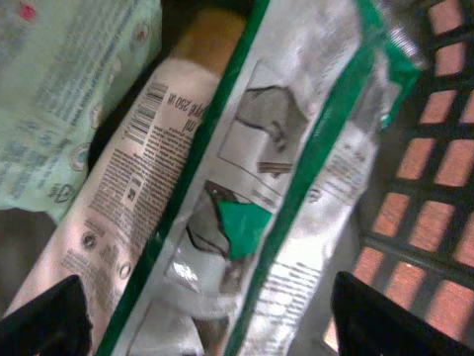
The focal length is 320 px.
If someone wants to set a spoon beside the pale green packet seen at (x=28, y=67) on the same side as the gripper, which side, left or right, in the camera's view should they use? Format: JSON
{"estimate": "right"}
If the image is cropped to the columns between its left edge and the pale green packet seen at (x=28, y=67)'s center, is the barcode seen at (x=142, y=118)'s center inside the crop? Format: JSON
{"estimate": "no"}
